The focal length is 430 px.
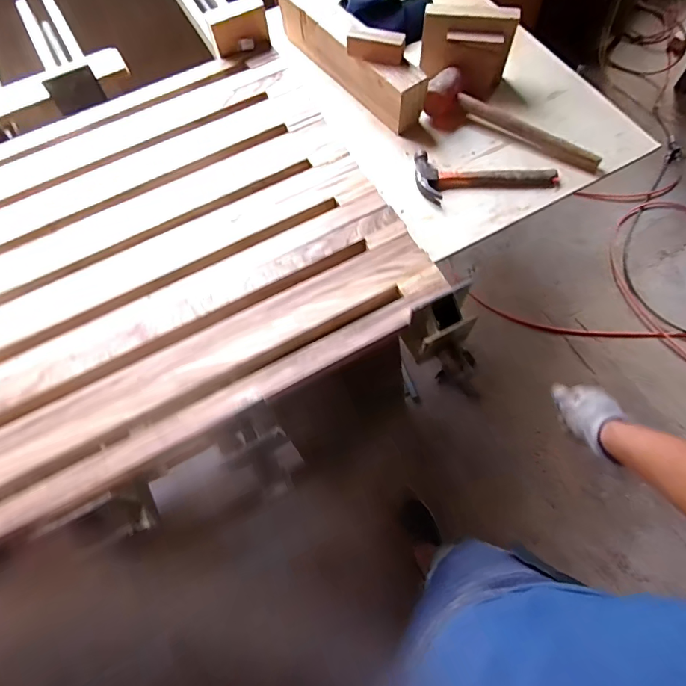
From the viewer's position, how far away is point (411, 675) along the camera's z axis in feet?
1.90

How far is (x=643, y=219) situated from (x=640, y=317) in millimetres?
401

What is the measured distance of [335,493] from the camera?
1535mm

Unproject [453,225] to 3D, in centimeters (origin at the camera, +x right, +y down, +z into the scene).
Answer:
(22.6, -24.0, 87.4)

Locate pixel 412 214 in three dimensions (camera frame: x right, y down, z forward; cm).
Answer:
(14.3, -26.7, 88.7)

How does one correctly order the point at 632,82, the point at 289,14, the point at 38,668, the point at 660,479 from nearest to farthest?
1. the point at 660,479
2. the point at 289,14
3. the point at 38,668
4. the point at 632,82

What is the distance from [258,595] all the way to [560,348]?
1.40 m

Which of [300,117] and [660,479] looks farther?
[300,117]

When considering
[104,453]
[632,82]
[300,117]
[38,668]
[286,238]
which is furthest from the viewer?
[632,82]

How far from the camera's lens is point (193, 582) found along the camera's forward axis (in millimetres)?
1468

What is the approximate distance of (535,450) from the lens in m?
1.53

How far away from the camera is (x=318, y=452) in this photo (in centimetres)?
153.6

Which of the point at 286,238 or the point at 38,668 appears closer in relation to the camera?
the point at 286,238

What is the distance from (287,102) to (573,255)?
1324 mm

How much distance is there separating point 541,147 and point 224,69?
0.70 meters

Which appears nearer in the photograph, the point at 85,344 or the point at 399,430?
the point at 85,344

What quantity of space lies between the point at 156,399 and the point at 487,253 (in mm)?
1394

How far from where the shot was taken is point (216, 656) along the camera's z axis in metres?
1.39

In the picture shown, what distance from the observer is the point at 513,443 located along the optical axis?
146.6 cm

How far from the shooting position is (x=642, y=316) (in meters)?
1.64

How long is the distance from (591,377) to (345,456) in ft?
3.10

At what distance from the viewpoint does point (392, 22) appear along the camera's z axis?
102.3cm

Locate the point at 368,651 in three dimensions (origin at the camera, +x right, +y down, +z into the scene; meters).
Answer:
(0.084, 1.007, 1.401)
